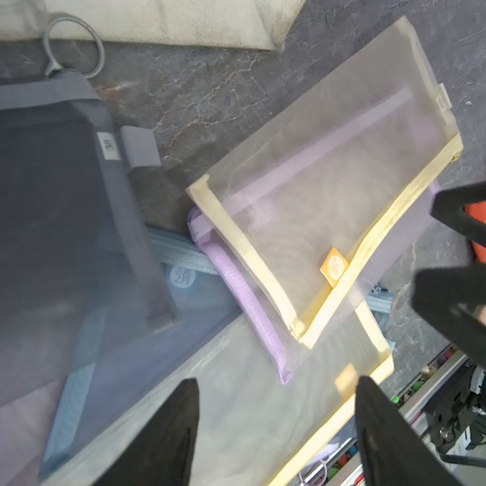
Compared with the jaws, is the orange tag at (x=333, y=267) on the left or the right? Right.
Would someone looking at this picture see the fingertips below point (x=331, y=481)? No.
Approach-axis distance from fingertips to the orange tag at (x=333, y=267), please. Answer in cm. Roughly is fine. 10 cm.
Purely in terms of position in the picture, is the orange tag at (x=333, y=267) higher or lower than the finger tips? Higher.
